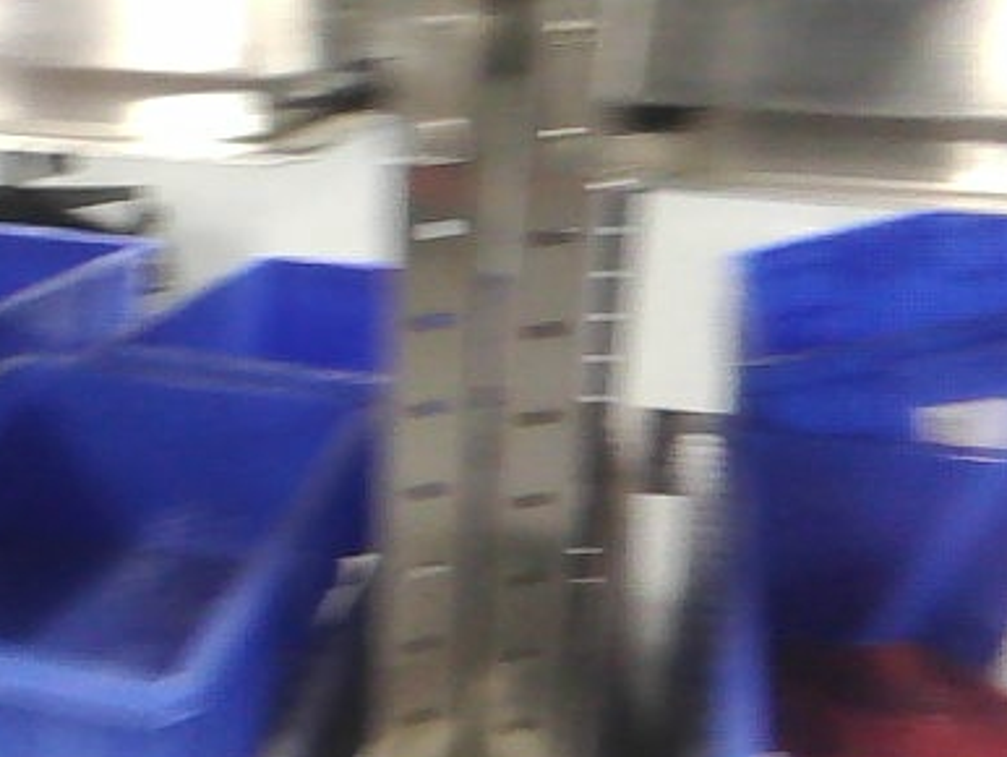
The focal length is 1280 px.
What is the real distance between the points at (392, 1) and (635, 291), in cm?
18.3
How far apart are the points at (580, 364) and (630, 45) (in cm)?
16.1
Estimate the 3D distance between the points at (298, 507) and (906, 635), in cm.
51.5
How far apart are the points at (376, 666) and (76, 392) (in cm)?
38.8
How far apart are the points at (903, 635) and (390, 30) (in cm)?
70.7
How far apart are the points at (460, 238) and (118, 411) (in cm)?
61.9
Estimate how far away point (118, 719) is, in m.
0.720
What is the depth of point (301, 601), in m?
0.774
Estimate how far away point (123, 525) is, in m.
1.192
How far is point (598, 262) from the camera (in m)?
0.631
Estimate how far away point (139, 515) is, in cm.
119.3
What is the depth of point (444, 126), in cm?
61.9
